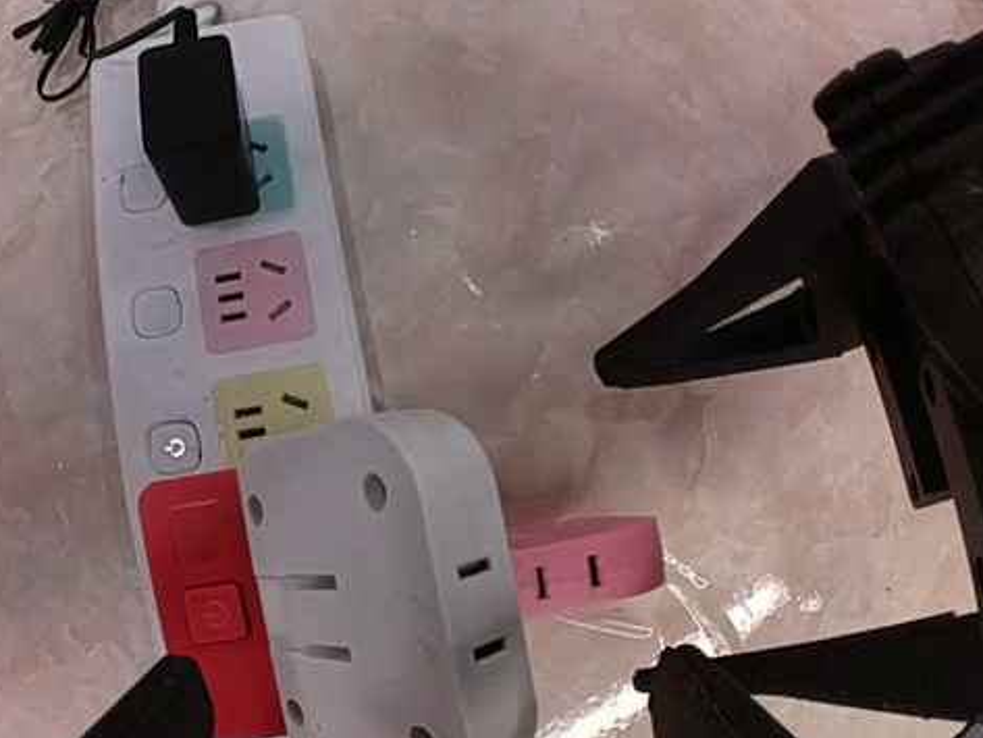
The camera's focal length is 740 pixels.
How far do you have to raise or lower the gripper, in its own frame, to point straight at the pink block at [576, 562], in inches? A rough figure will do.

1 inch down

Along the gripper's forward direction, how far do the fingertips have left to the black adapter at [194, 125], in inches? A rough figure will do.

5 inches

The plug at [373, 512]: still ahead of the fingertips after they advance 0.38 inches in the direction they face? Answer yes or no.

yes

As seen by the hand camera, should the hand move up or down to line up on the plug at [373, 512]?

up

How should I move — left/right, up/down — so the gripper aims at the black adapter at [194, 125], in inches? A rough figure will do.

2 inches to the left, then 2 inches up

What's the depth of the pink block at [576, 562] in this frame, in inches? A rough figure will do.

6 inches

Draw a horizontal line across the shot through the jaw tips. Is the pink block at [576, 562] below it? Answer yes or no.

no

